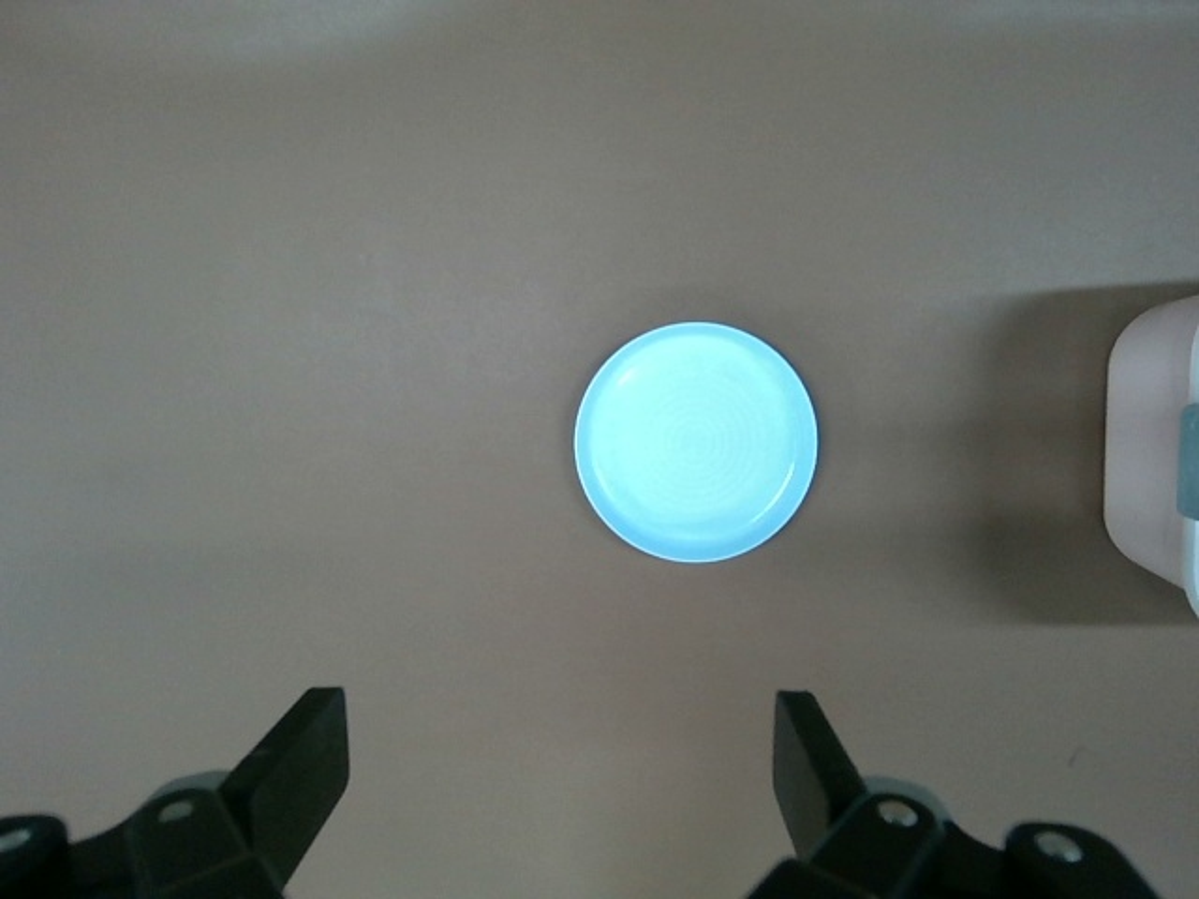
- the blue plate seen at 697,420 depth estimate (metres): 0.573
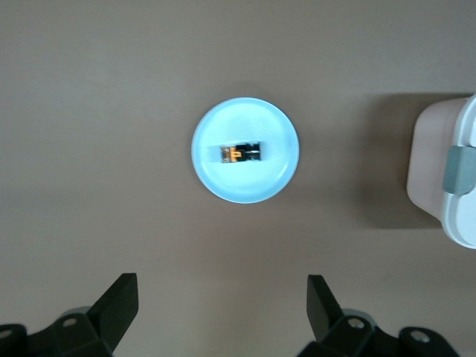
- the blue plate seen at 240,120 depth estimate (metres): 0.509
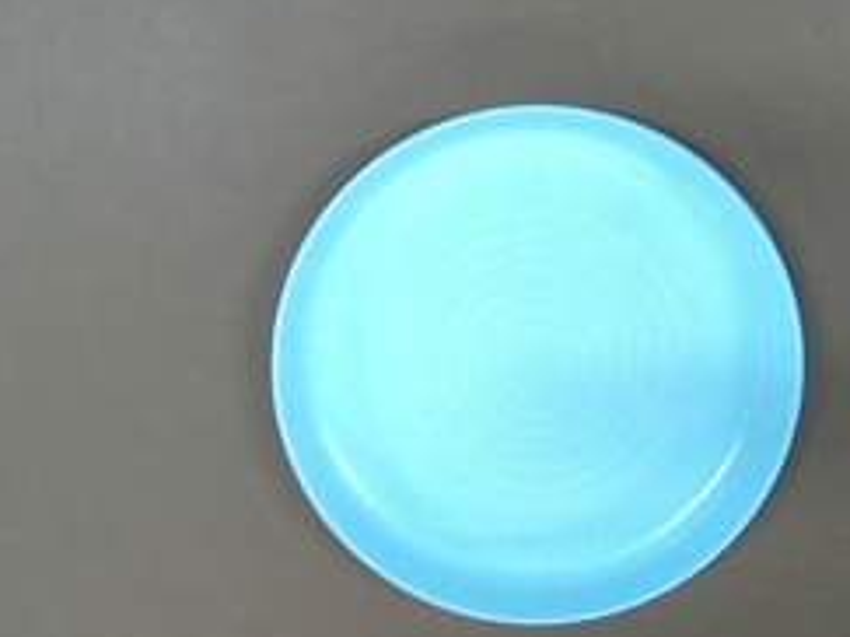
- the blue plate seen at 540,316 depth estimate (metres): 0.490
